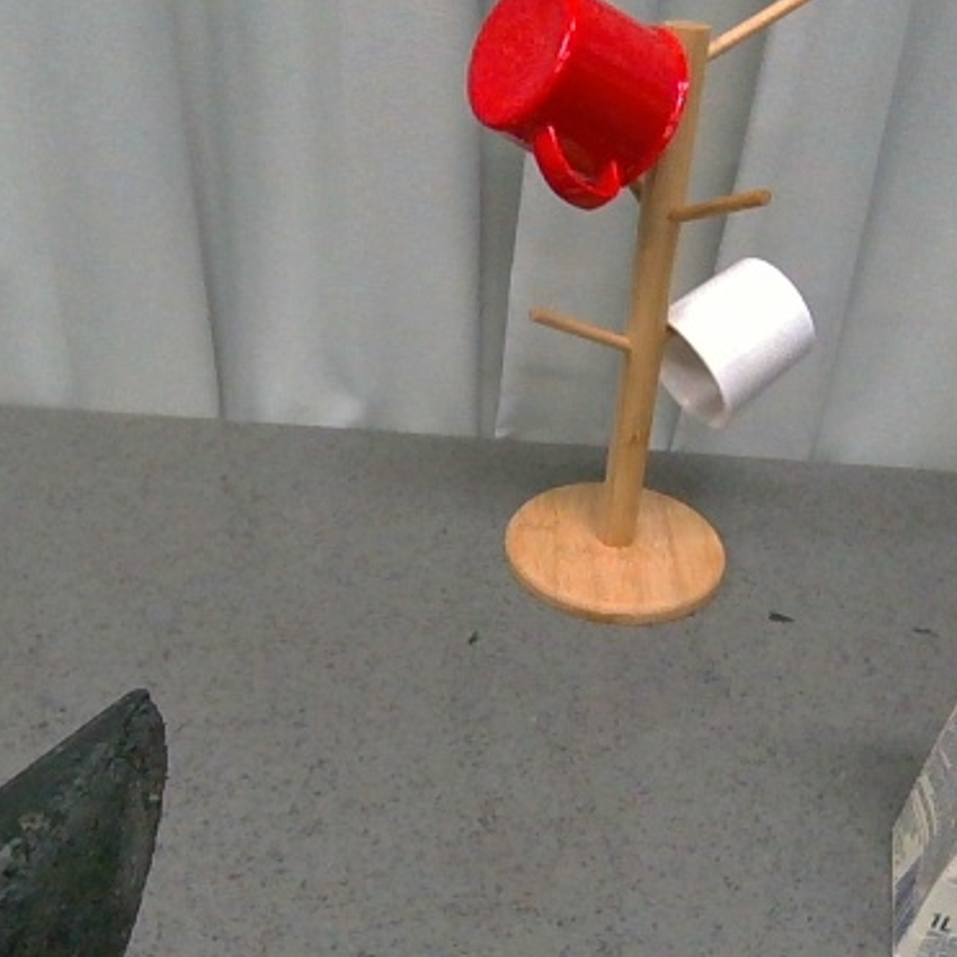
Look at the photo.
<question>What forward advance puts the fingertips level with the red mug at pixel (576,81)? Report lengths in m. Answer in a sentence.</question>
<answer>In the gripper's forward direction, the gap from the tips to the red mug at pixel (576,81) measures 0.368 m.</answer>
